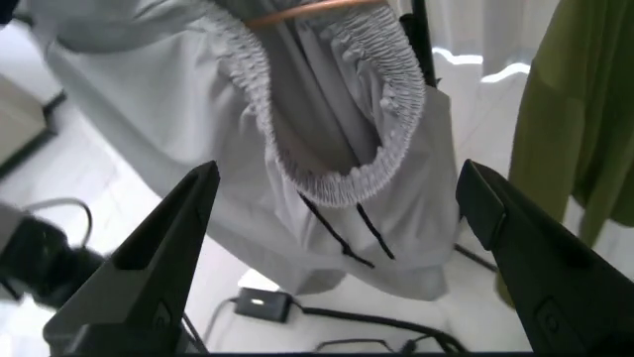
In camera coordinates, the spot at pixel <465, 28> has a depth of 132 centimeters.
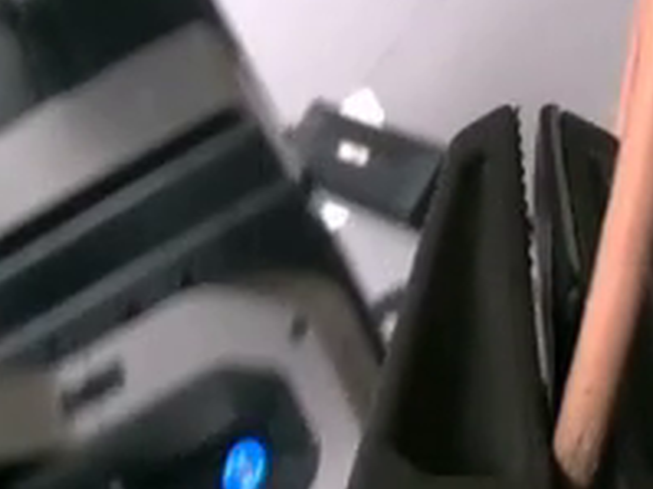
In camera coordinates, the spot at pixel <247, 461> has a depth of 40 centimeters.
